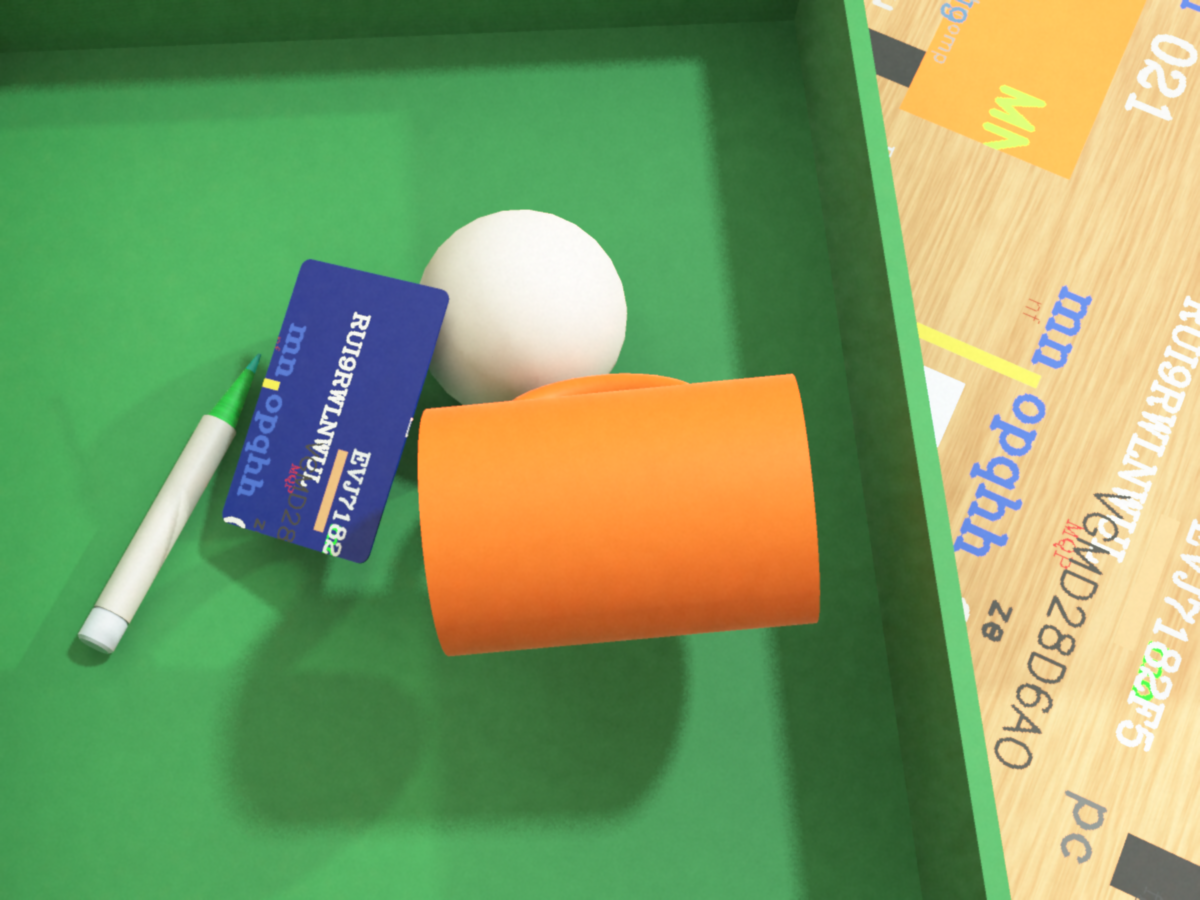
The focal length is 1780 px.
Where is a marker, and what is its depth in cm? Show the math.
Position in the image: (166, 518)
Edge pixels: (93, 647), (260, 354)
Size in pixels = √((260 − 93)² + (647 − 354)²) = 337 px
True size ≈ 10.9 cm
Depth = focal length × true size ÷ size in pixels = 1780 × 10.9 ÷ 337 = 57.6 cm
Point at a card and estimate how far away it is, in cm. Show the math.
Position in the image: (335, 409)
Edge pixels: (293, 542), (377, 274)
Size in pixels = √((377 − 293)² + (542 − 274)²) = 281 px
True size ≈ 8.6 cm
Depth = focal length × true size ÷ size in pixels = 1780 × 8.6 ÷ 281 = 54.5 cm
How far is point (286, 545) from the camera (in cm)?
56.4
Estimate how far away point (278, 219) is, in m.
0.609
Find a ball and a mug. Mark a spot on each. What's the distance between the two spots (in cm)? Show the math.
Ball: at (523, 307), depth ≈ 52.9 cm
Mug: at (618, 513), depth ≈ 45.0 cm
Offset across the image ≈ 6.5 cm
Depth offset = 52.9 − 45.0 = 7.9 cm
Straight-line distance = √(offset across the image² + depth offset²) = √(6.5² + 7.9²) = 10.2 cm
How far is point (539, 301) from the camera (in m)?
0.529
